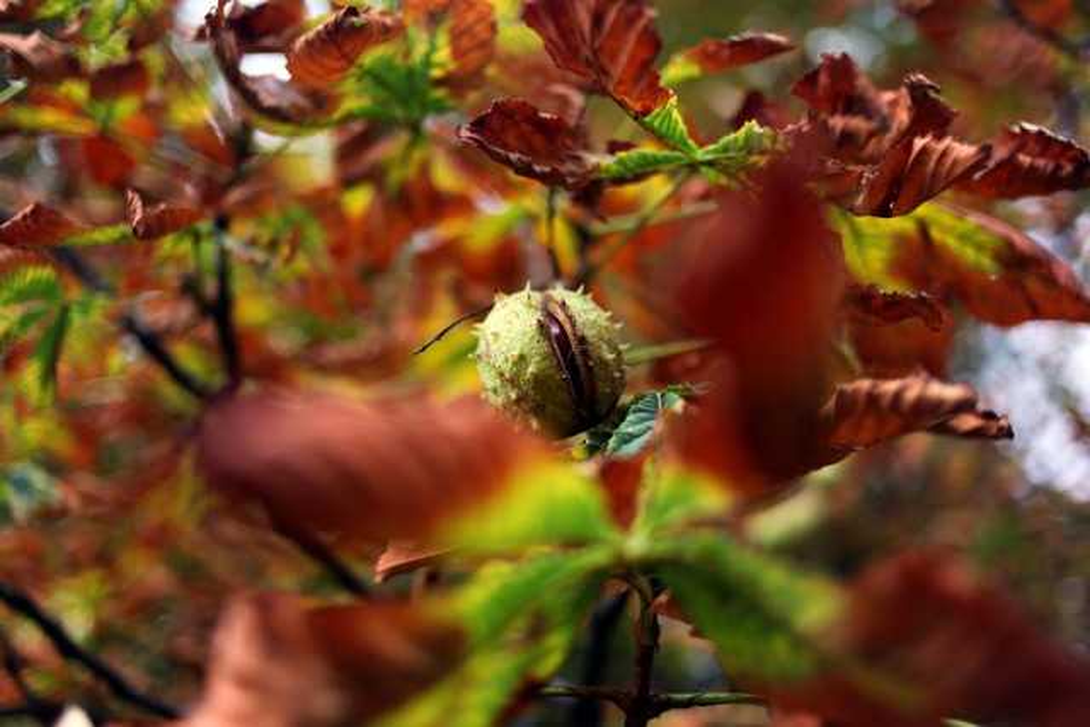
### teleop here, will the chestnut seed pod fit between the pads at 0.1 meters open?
yes

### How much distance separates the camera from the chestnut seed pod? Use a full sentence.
The camera sees the chestnut seed pod at a depth of 0.529 meters.

